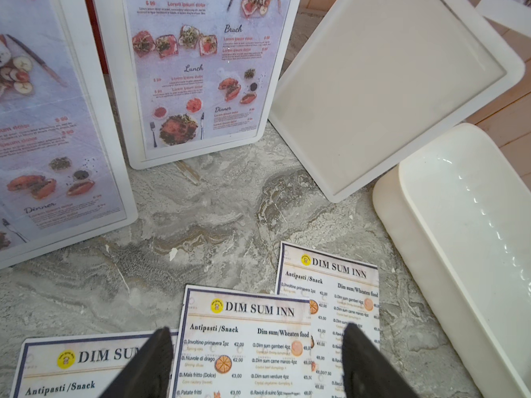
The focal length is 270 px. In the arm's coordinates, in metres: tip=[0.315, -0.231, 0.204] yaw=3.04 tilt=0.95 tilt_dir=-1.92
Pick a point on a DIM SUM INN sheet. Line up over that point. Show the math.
DIM SUM INN sheet: at (68, 369)
Spot straight below the gripper: (193, 326)
Gap right in the image ≈ -0.098 m
Gap up in the image ≈ -0.029 m
Image right, in the arm's axes = (cos(yaw), sin(yaw)) = (cos(3.04), sin(3.04)) = (-0.995, 0.101)
Image up, in the arm's axes = (-sin(yaw), cos(yaw)) = (-0.101, -0.995)
Move = gap right · image right + gap up · image up = -0.098 · (-0.995, 0.101) + (-0.029) · (-0.101, -0.995) = (0.100, 0.019) m
Target = tip + move = (0.315, -0.231) + (0.100, 0.019) = (0.415, -0.212) m
Length of the move = √(0.100² + 0.019²) = 0.102 m
Lined up before the move (within 0.02 m)? 0.102 ≥ 0.02, so no
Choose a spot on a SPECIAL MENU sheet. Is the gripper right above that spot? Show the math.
SPECIAL MENU sheet: at (243, 350)
Spot straight below the gripper: (193, 326)
Gap right in the image ≈ 0.050 m
Gap up in the image ≈ -0.021 m
Image right, in the arm's axes = (cos(yaw), sin(yaw)) = (cos(3.04), sin(3.04)) = (-0.995, 0.101)
Image up, in the arm's axes = (-sin(yaw), cos(yaw)) = (-0.101, -0.995)
Move = gap right · image right + gap up · image up = 0.050 · (-0.995, 0.101) + (-0.021) · (-0.101, -0.995) = (-0.048, 0.026) m
Target = tip + move = (0.315, -0.231) + (-0.048, 0.026) = (0.267, -0.205) m
Length of the move = √((-0.048)² + 0.026²) = 0.055 m
Lined up (within 0.02 m)? 0.055 ≥ 0.02, so no
